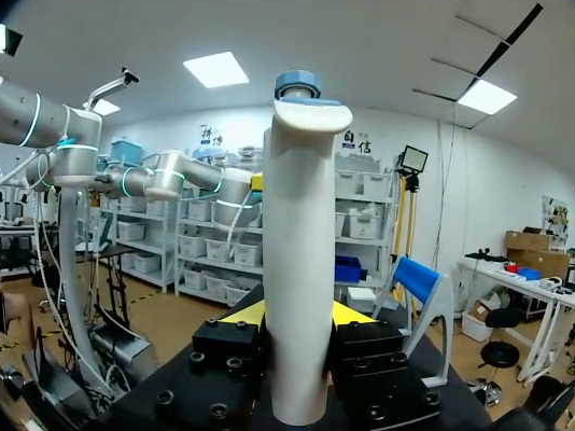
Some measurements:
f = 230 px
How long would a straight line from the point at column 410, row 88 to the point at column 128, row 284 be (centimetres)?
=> roughly 427.1 cm
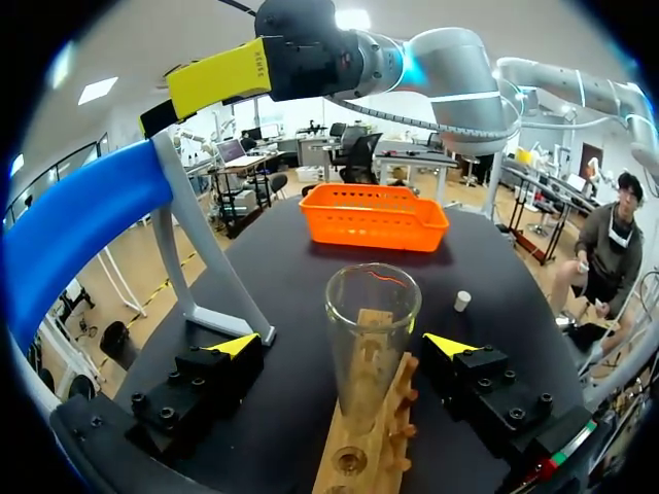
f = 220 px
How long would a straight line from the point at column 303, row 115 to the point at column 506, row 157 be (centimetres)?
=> roughly 488.0 cm
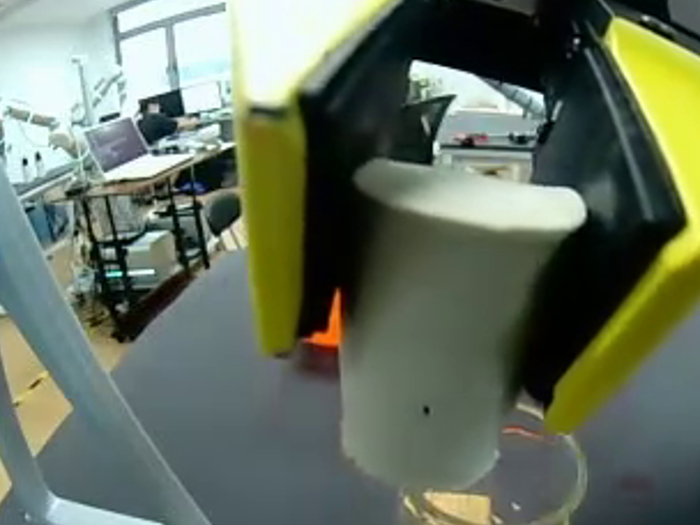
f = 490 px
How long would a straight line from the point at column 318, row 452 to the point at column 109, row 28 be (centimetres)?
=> roughly 693.1 cm
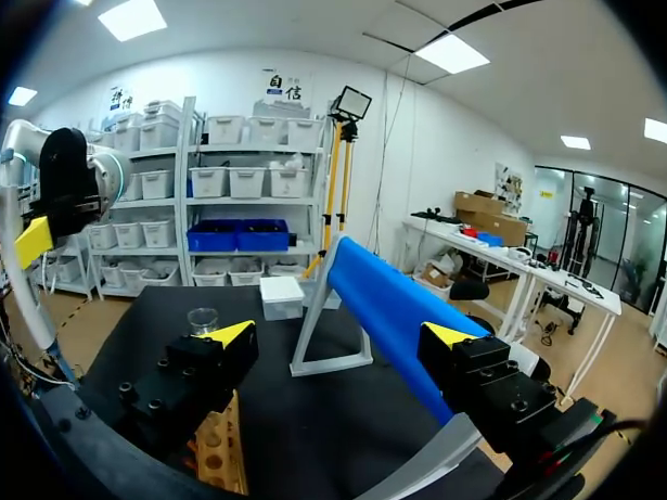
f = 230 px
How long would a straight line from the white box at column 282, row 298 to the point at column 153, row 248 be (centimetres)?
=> roughly 174.2 cm
